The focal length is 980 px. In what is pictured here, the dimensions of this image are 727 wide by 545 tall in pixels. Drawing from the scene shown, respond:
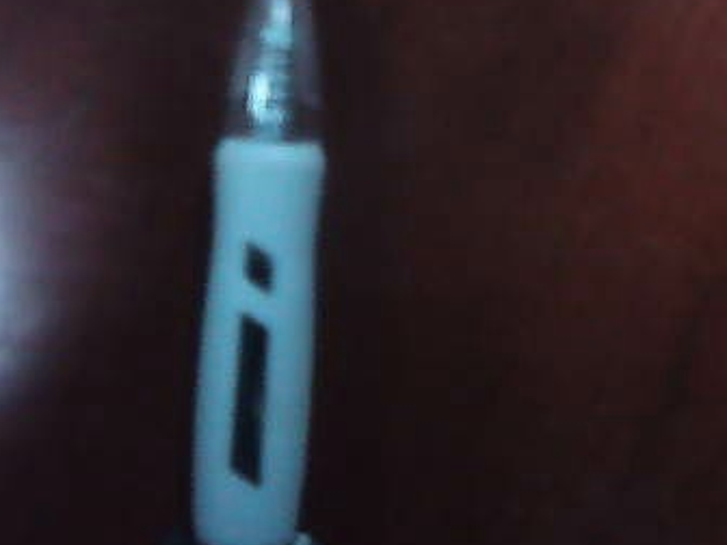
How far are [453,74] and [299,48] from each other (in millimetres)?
18

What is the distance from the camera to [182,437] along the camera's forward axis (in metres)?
0.100

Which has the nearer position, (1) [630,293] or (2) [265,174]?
(2) [265,174]

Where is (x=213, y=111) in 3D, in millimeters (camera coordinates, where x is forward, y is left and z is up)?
(94, 15, 16)

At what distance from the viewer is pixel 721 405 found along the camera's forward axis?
0.114m

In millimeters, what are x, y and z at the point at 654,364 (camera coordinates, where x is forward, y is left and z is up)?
(111, -32, -10)

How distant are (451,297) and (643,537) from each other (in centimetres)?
3.6

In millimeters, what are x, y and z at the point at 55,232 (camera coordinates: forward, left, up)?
(93, 29, 4)

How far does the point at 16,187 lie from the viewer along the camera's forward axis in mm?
91

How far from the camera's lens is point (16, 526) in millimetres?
97

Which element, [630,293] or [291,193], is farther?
[630,293]

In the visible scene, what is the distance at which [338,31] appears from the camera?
9.6 centimetres

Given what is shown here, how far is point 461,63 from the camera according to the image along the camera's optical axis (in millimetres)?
99

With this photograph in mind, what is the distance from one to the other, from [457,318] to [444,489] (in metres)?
0.018

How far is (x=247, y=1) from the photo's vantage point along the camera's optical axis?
93 mm

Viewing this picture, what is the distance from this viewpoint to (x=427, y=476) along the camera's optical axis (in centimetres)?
10.7

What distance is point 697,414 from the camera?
0.371 feet
